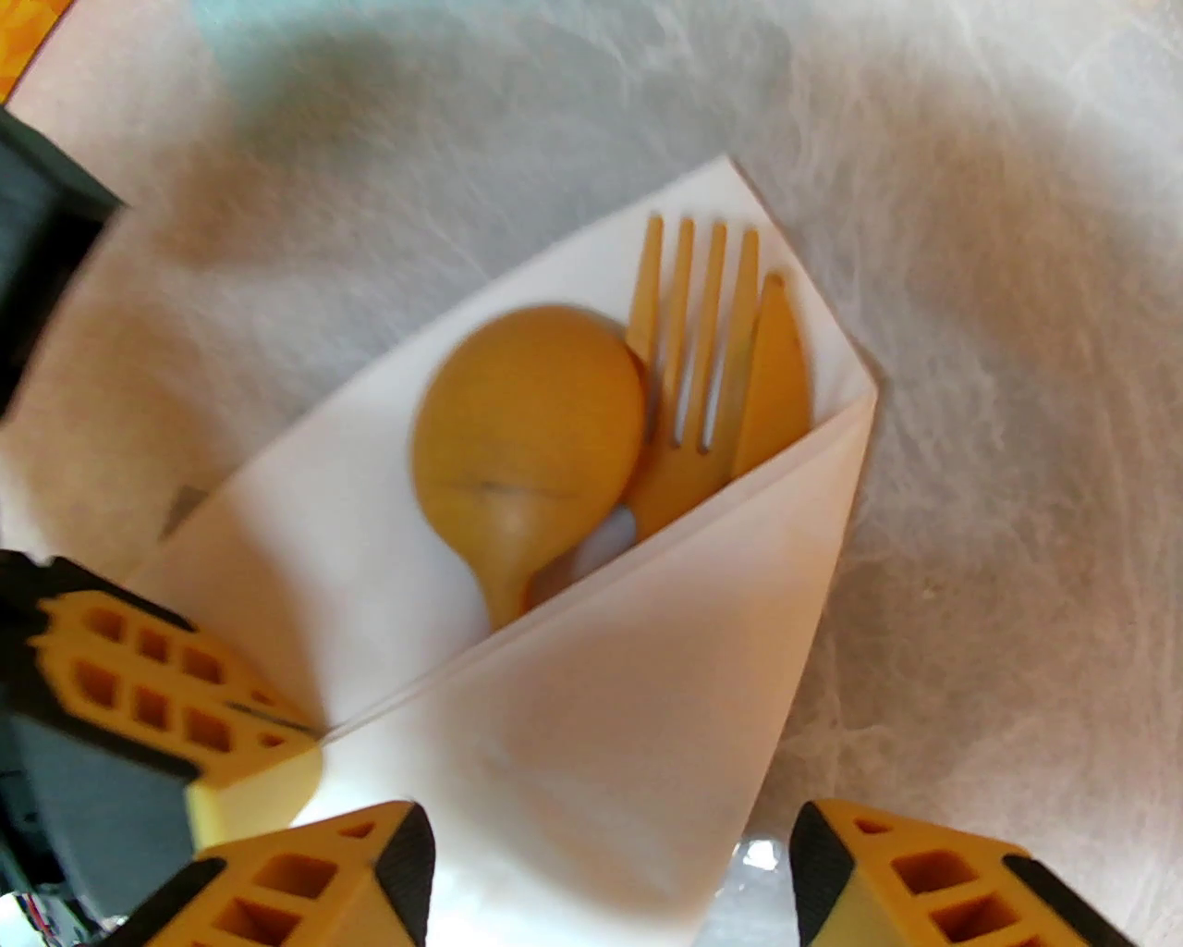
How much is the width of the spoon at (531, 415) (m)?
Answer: Roughly 0.044 m.
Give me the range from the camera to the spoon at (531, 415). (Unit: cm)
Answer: The camera is 9.3 cm from the spoon at (531, 415).
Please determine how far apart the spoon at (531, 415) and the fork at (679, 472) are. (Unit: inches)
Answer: Somewhere around 1.0 in.
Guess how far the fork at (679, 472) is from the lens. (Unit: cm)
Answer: 10.0 cm.
